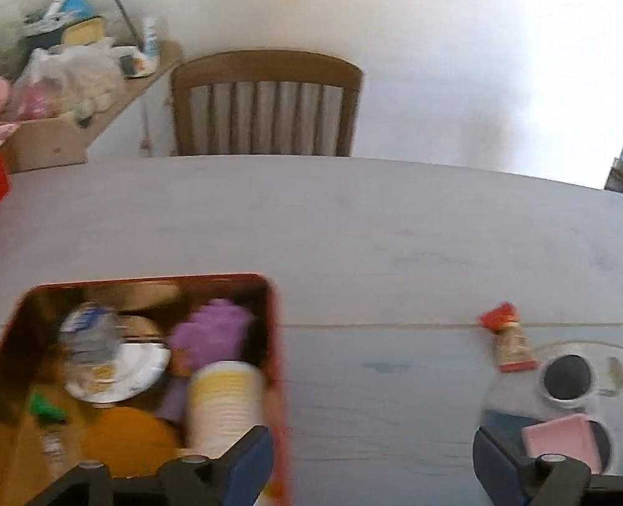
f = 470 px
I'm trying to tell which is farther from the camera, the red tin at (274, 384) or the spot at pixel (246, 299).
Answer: spot at pixel (246, 299)
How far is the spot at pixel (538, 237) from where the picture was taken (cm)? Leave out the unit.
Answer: 47.1
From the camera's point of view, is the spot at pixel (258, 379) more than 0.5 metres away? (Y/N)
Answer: N.
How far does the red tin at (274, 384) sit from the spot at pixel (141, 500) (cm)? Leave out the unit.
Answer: 15.2
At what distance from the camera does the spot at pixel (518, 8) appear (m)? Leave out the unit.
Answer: 1.021
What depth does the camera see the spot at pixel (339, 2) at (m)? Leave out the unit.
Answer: 1.037
